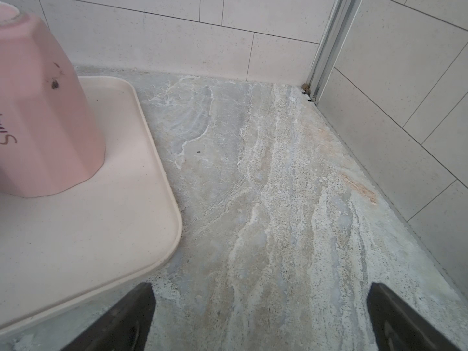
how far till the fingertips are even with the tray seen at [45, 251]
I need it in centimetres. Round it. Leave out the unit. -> 5
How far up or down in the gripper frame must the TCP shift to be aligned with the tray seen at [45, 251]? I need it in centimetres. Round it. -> 3 down
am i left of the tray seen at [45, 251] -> no
